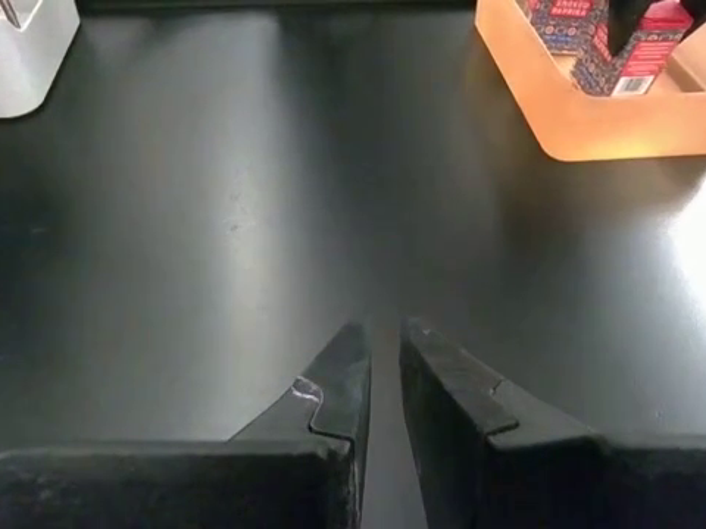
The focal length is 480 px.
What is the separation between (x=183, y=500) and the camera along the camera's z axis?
3.5 centimetres

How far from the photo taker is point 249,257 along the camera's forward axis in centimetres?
32.3

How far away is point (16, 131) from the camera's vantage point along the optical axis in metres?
0.390

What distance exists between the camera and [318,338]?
0.290 meters

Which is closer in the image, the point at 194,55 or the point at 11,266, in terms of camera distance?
the point at 11,266

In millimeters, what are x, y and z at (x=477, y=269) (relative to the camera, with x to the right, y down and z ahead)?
(84, 3, 327)

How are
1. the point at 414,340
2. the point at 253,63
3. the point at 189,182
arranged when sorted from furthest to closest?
the point at 253,63 → the point at 189,182 → the point at 414,340

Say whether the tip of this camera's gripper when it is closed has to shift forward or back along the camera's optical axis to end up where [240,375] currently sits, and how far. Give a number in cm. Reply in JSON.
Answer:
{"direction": "forward", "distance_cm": 16.5}

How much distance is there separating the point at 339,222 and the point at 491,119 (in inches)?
7.26

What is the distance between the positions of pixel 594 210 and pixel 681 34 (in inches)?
6.17

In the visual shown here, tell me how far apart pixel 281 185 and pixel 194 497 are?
13.46 inches

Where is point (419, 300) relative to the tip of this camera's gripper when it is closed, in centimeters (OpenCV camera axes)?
(3.4, 0.5, 20.0)

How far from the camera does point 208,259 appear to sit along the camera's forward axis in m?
0.321

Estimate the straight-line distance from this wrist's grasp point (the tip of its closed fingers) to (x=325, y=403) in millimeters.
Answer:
45

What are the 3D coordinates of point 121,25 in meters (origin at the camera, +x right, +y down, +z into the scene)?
(-0.244, -0.251, 0.495)

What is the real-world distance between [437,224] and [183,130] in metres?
0.226

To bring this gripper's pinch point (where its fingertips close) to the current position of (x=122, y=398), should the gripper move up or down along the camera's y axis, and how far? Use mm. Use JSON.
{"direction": "down", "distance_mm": 57}

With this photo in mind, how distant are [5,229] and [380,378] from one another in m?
0.278

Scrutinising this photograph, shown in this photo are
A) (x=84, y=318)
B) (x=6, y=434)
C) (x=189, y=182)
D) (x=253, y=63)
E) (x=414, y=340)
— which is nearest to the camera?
(x=414, y=340)

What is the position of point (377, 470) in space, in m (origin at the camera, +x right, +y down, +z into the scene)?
(0.013, 0.107, 0.249)

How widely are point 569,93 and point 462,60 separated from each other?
0.162 meters

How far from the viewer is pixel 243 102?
42.5 centimetres

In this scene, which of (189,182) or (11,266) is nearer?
(11,266)

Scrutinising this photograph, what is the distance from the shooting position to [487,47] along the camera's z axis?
499mm

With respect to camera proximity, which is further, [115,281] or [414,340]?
[115,281]

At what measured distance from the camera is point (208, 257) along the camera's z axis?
1.055ft

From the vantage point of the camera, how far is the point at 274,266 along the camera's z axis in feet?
1.051
